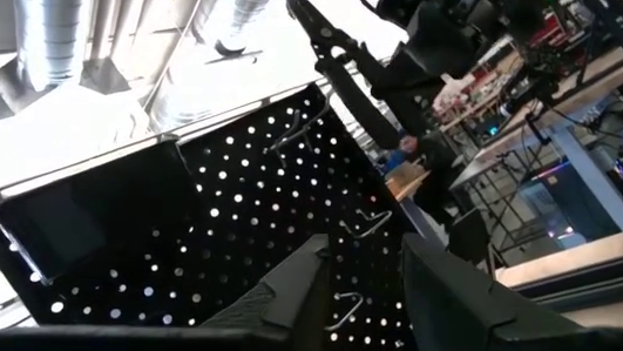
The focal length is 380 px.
- depth reading for the spot at (55, 144): 2.91 m
- the spot at (73, 36) camera depth: 2.21 m
- distance from camera to the spot at (561, 264): 0.58 m
